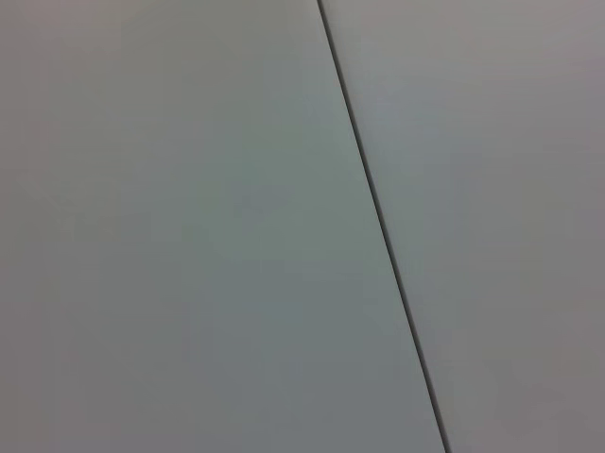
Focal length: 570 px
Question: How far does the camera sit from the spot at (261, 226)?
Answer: 0.378 m.

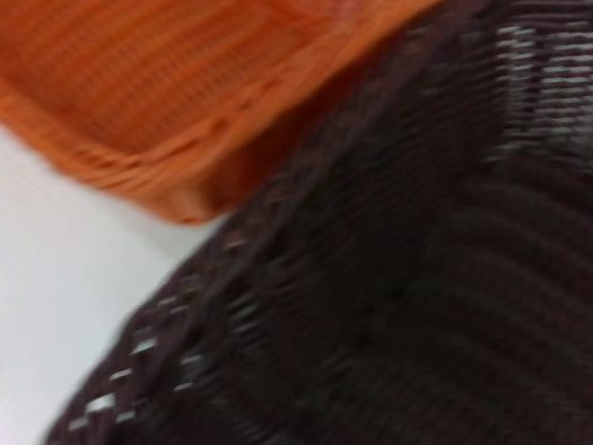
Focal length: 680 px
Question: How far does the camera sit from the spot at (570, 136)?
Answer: 0.353 m.

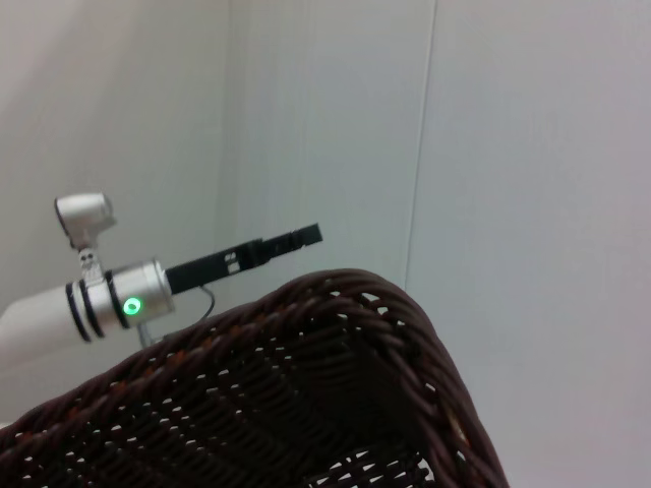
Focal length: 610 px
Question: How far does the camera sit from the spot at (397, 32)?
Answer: 0.645 m.

